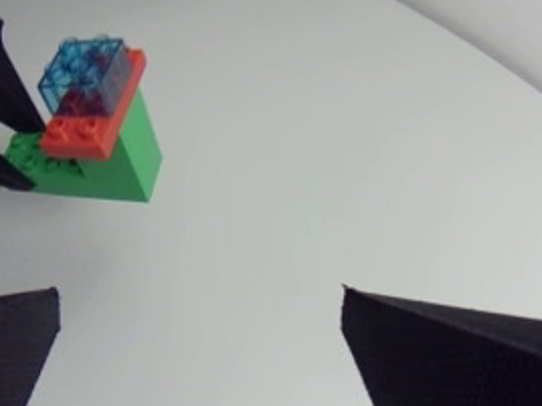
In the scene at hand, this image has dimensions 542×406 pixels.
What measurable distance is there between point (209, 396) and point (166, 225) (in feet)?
0.500

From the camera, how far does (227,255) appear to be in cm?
38.1

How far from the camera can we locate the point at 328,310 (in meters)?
0.365

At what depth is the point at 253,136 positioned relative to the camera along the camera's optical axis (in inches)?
18.05

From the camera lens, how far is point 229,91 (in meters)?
0.491

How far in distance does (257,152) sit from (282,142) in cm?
2.9

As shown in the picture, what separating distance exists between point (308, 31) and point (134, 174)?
1.414ft

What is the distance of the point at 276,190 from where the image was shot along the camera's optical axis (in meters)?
0.424

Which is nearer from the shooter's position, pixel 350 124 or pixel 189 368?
pixel 189 368

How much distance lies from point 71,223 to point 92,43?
0.235 metres

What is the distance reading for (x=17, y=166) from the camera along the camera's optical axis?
0.232 meters

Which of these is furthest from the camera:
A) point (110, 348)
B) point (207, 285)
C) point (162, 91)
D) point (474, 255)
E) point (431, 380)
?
point (162, 91)

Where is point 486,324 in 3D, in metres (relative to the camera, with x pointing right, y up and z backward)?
(0.037, -0.021, -0.071)

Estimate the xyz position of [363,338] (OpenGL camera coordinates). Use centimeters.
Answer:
(2.3, -3.3, -10.8)

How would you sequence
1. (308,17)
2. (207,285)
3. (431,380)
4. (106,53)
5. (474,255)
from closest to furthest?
(431,380) < (106,53) < (207,285) < (474,255) < (308,17)

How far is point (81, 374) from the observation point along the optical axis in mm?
307

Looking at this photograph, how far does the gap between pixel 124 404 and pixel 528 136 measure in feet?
1.768

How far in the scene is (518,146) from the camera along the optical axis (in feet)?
1.664

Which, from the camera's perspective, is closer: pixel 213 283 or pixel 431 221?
pixel 213 283

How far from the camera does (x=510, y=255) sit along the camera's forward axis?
41.6cm

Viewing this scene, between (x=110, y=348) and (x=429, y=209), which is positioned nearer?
(x=110, y=348)

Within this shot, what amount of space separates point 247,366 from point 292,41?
0.401 m

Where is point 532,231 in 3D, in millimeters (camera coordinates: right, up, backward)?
(282, -33, -437)
